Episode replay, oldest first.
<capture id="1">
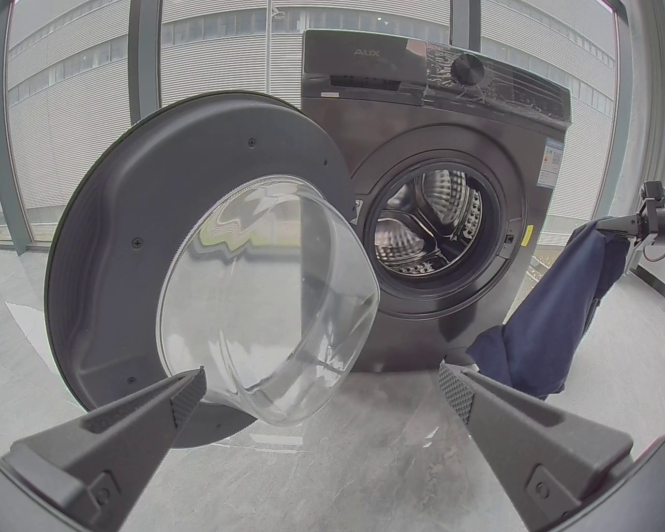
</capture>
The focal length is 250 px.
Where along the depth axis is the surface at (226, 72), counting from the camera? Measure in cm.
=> 87.9
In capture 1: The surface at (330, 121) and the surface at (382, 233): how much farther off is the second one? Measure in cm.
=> 42.2
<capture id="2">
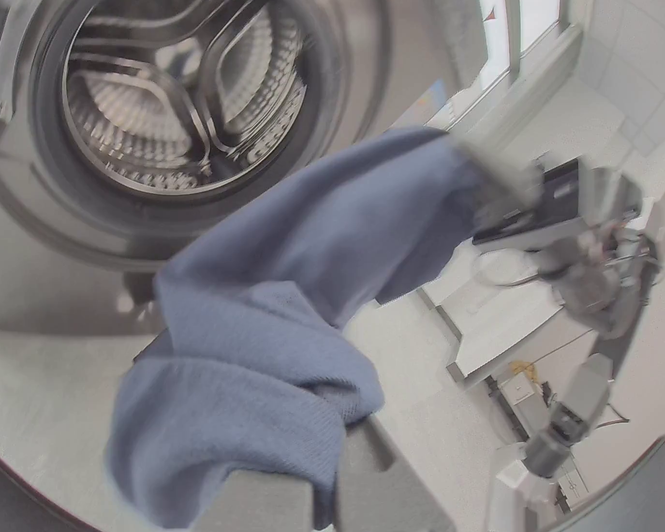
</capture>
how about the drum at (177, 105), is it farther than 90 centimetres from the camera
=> no
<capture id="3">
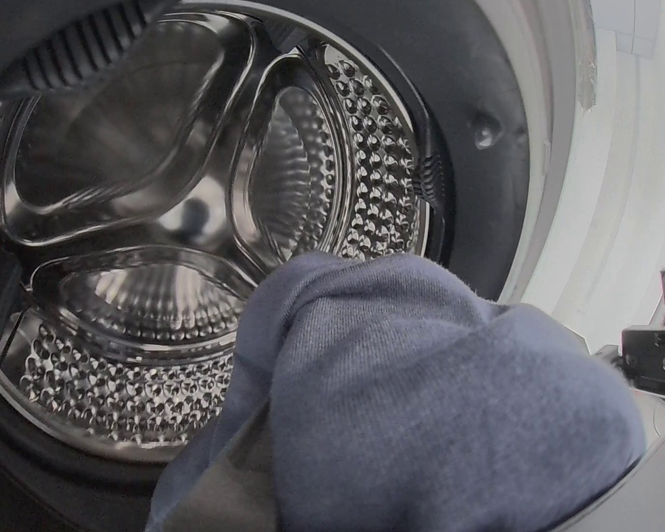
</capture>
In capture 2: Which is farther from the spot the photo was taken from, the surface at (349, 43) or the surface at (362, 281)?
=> surface at (349, 43)
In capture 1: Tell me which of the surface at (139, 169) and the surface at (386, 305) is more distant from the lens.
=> surface at (386, 305)
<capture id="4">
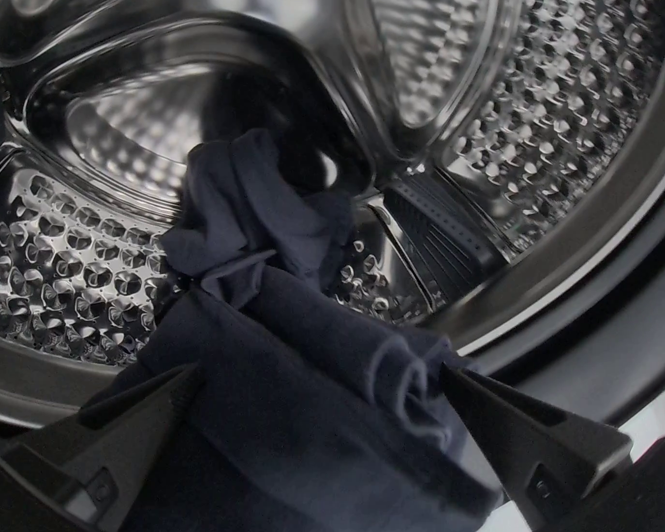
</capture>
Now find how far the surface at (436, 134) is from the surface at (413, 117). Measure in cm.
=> 3.8
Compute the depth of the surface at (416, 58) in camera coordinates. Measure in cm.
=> 18.9
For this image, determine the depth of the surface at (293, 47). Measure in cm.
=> 14.8
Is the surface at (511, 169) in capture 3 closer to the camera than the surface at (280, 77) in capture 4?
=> yes
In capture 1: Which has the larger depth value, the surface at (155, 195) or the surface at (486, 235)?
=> surface at (486, 235)
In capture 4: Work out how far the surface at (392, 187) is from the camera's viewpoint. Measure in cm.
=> 27.8
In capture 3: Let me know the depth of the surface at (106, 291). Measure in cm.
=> 24.3
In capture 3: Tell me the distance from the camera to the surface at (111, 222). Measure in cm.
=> 22.1
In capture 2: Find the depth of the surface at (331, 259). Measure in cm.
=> 13.0
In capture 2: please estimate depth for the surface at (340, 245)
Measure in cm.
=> 12.9
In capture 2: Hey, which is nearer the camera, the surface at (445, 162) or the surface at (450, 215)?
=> surface at (445, 162)
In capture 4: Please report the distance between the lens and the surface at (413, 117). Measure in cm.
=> 24.6
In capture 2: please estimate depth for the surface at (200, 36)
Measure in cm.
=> 29.1
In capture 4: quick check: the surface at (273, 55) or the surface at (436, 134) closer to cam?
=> surface at (273, 55)
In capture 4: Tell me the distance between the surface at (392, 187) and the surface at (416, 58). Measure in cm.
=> 14.0
